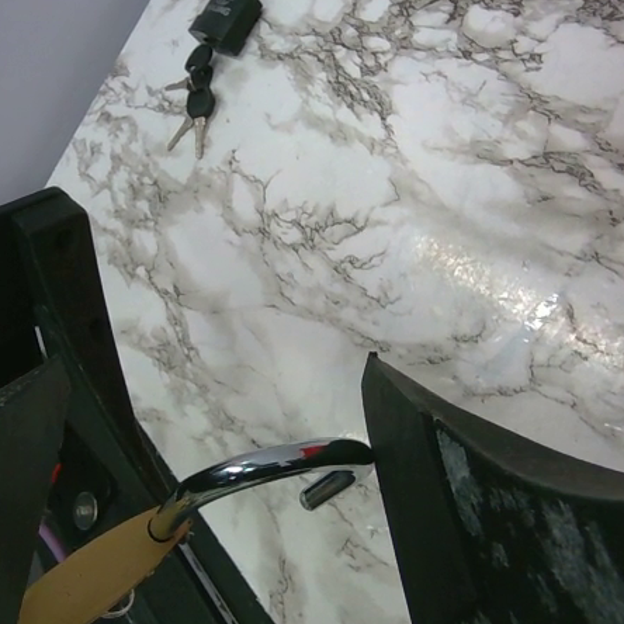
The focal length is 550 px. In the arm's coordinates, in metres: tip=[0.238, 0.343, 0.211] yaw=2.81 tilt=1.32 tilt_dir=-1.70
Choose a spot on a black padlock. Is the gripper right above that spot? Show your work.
Black padlock: at (229, 14)
Spot straight below the gripper: (455, 444)
Gap right in the picture ≈ -0.115 m
Gap up in the picture ≈ 0.356 m
Picture right, in the arm's axes = (cos(yaw), sin(yaw)) = (cos(2.81), sin(2.81)) = (-0.946, 0.326)
Picture up, in the arm's axes = (-sin(yaw), cos(yaw)) = (-0.326, -0.946)
Move = gap right × picture right + gap up × picture up = -0.115 × (-0.946, 0.326) + 0.356 × (-0.326, -0.946) = (-0.007, -0.374) m
Goal = tip + move = (0.238, 0.343) + (-0.007, -0.374) = (0.231, -0.031) m
Length of the move = √((-0.007)² + (-0.374)²) = 0.374 m
Lined up (within 0.02 m)? 0.374 ≥ 0.02, so no
